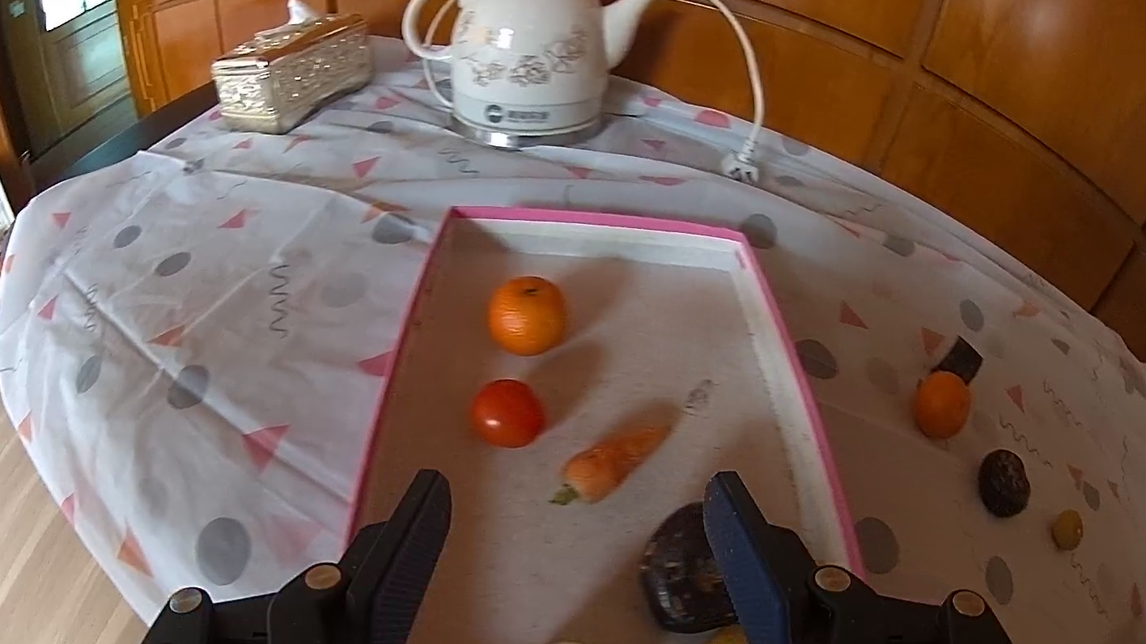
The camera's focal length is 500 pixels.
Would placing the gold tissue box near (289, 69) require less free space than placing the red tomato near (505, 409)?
no
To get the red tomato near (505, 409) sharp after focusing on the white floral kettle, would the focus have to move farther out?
no
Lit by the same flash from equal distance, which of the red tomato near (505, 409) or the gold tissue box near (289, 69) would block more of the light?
the gold tissue box
